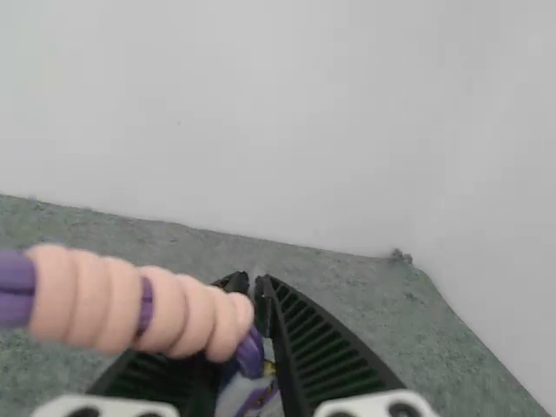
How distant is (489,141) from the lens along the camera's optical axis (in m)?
0.56

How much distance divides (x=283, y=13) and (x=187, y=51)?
111 mm

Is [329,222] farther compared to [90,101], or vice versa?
[329,222]

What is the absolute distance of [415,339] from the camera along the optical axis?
1.508ft

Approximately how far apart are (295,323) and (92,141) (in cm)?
40.5

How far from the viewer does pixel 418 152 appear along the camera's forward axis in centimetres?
57.9

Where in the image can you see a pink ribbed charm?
(131, 300)

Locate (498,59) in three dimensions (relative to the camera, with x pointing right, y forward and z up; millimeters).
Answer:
(288, 534, 203)

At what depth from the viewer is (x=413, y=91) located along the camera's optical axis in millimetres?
522

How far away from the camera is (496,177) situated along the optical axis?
0.54m

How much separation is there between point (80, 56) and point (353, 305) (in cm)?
40.4

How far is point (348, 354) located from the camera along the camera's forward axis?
9.2 cm

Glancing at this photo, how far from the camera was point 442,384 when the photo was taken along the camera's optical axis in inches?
15.89

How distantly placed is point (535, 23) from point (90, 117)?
0.56m

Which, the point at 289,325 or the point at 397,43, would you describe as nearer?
the point at 289,325

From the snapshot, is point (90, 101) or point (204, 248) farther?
point (204, 248)

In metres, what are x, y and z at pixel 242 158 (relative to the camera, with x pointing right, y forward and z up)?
(-0.055, 0.497, 0.064)

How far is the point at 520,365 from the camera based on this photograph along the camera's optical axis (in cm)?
46.5
